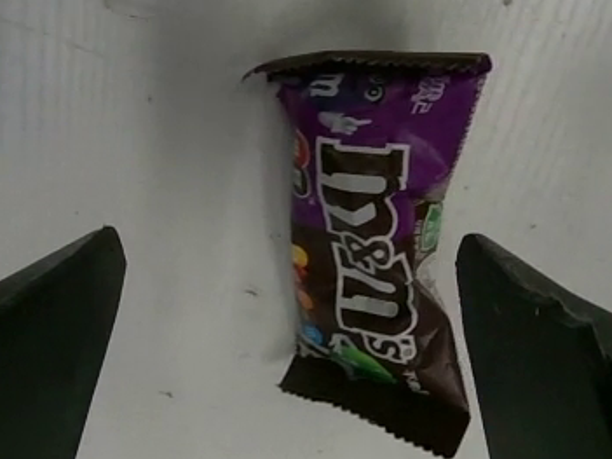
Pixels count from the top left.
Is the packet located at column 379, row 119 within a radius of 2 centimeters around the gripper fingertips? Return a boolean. false
